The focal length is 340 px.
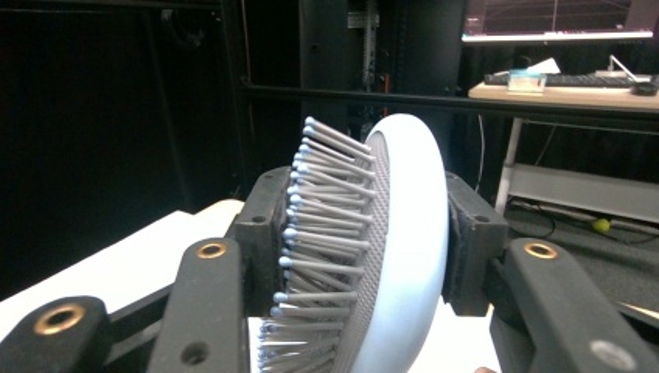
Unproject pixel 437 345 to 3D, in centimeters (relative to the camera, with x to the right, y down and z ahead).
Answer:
(9.4, 13.9, 29.2)

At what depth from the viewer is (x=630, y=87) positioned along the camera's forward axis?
40.41 inches

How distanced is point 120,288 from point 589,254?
1.862 m

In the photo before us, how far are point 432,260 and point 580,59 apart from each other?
159.8 centimetres

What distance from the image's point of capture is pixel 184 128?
51.43 inches

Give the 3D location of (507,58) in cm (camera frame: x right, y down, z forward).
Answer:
(75.4, -54.1, 141.8)

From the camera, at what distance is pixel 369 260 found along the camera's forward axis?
3.14 inches

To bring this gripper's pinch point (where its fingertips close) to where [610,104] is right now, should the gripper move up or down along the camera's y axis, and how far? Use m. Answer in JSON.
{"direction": "up", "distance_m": 0.211}

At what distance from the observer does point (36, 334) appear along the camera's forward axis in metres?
0.053

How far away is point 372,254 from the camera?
3.14 inches

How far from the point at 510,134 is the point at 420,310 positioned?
1.583 m

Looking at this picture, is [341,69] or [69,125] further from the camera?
[341,69]

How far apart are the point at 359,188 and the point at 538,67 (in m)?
1.206

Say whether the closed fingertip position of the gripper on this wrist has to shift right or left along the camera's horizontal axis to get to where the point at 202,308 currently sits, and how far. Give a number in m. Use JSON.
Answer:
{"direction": "left", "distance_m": 0.030}

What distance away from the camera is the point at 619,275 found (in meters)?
1.406

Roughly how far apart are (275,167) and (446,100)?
77.0 centimetres

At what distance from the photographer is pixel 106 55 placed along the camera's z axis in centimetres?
101.5

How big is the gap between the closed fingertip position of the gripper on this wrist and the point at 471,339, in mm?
253

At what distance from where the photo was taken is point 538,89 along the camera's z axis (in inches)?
39.64

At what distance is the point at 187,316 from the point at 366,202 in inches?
1.99

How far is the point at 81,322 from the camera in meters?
0.055

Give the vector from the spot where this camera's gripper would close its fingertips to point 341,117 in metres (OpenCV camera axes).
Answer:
(0.045, -0.308, 1.368)

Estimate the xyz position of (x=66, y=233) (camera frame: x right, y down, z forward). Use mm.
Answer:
(-798, 145, 1017)

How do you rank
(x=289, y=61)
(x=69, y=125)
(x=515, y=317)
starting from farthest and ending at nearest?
(x=289, y=61) > (x=69, y=125) > (x=515, y=317)

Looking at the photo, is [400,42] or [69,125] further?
[400,42]

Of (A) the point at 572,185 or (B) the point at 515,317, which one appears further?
(A) the point at 572,185

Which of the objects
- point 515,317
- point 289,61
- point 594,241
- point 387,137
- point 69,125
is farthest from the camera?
point 594,241
